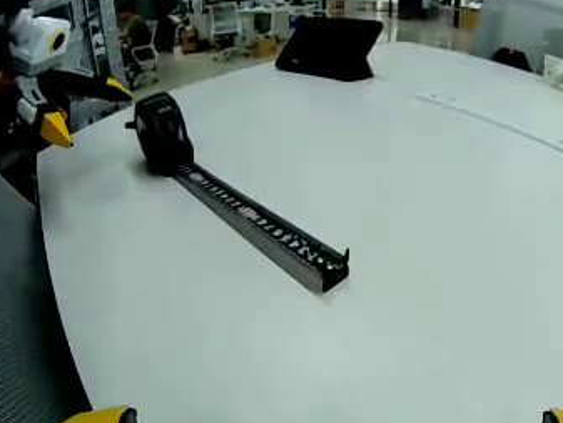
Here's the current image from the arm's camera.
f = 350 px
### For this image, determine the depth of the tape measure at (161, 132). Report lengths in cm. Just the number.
37.4

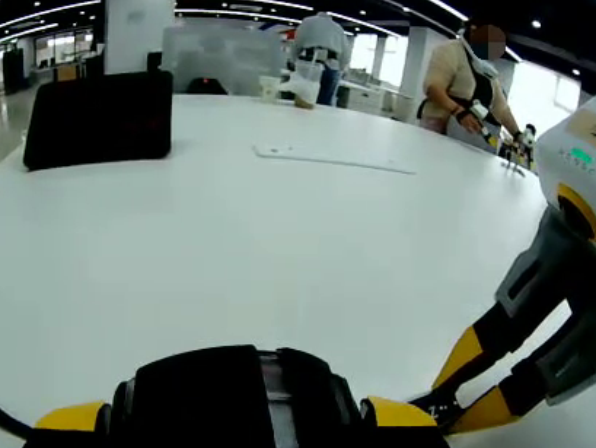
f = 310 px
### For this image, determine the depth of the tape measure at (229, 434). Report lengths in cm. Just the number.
6.1

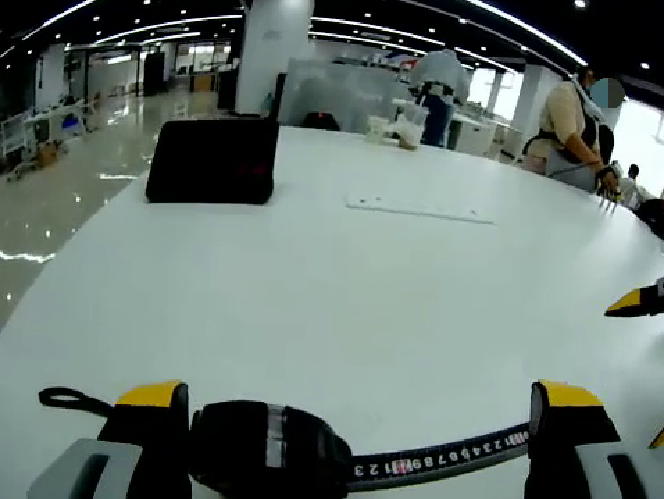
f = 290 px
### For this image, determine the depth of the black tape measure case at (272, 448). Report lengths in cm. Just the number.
10.5

